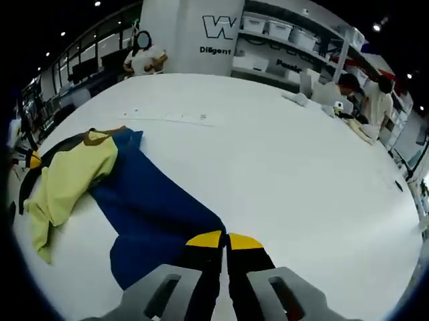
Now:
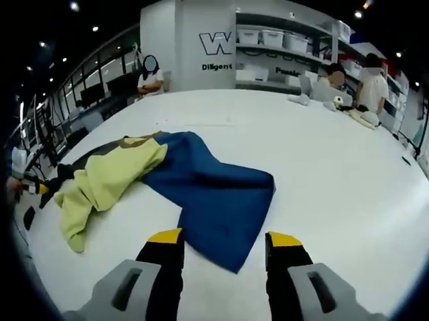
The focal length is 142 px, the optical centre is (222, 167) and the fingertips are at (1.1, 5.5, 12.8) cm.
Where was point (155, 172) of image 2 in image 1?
[103, 185]
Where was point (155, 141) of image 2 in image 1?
[113, 141]
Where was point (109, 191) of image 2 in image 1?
[60, 205]
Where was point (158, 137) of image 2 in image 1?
[117, 136]
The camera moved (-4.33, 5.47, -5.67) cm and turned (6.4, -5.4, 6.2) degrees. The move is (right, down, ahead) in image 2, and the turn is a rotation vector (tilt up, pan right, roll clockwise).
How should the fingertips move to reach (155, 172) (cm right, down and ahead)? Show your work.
Match in image 1: (103, 185)
Lens distortion: too large to triangulate
Estimated depth ≈ 21.6 cm
Right of the camera ≈ -11.0 cm
Down from the camera ≈ 0.9 cm
From the fingertips = (right, down, depth) - fingertips = (-11.0, 0.9, 21.6) - (1.1, 5.5, 12.8) = (-12.1, -4.6, 8.8) cm
Between the fingers? no
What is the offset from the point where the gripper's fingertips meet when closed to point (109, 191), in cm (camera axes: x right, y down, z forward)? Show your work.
Match in image 1: (60, 205)
Lens distortion: too large to triangulate
Estimated depth ≈ 17.0 cm
Right of the camera ≈ -17.9 cm
Down from the camera ≈ 3.8 cm
From the fingertips = (right, down, depth) - fingertips = (-17.9, 3.8, 17.0) - (1.1, 5.5, 12.8) = (-19.0, -1.7, 4.2) cm
Between the fingers? no
